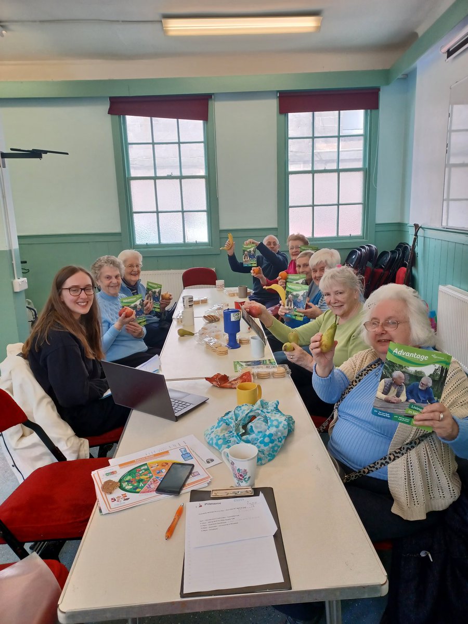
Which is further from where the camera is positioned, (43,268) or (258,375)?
(43,268)

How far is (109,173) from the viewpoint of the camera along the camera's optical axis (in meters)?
5.95

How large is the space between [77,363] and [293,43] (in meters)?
5.11

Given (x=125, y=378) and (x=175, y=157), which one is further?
(x=175, y=157)

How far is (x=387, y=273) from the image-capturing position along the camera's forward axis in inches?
220

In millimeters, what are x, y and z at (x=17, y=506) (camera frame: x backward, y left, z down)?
(-1502, 782, 705)

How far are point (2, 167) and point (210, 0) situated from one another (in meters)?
2.63

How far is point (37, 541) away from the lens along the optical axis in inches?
57.0

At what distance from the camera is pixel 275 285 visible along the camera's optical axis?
10.4 ft

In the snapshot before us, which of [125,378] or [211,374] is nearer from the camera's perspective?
[125,378]

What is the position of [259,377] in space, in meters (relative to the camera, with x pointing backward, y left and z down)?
(-2.01, -0.12, 0.32)

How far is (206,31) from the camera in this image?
14.6 ft

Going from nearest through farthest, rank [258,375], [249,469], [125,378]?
[249,469] < [125,378] < [258,375]

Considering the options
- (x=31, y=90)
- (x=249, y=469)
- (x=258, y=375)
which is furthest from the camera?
(x=31, y=90)

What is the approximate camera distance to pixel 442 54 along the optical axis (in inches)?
176

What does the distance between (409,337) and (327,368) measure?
1.13 ft

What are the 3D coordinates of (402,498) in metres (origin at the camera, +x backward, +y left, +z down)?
(-1.38, -0.56, 0.62)

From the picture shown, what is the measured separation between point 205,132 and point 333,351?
503 cm

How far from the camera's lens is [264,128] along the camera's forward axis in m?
5.80

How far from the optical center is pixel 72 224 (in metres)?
6.05

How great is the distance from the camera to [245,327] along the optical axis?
2.93m

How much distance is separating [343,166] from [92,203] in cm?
370

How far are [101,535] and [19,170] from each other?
20.0 feet
